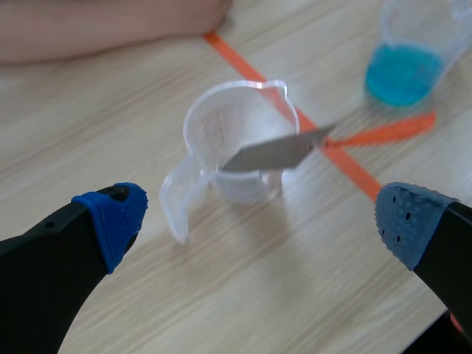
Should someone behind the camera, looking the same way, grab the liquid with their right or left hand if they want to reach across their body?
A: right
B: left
B: left
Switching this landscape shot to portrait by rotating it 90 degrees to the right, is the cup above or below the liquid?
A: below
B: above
B: above
